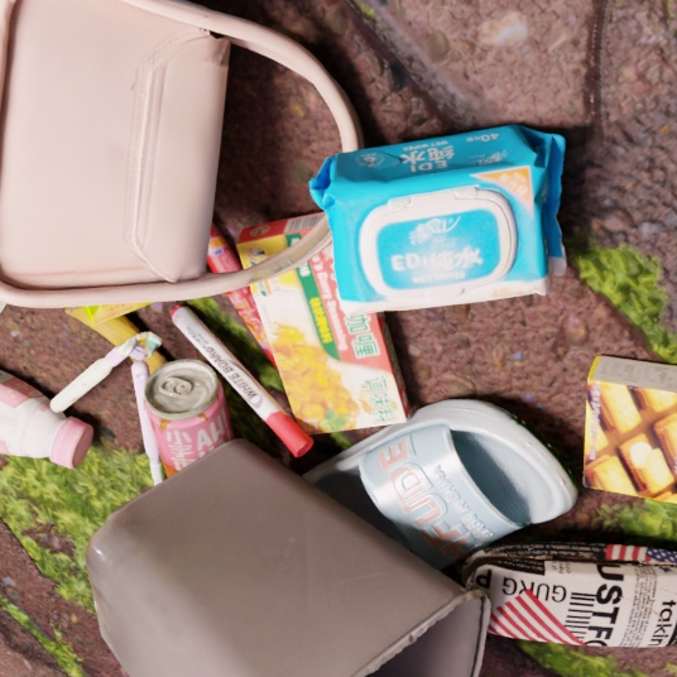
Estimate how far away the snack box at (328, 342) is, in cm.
77.6
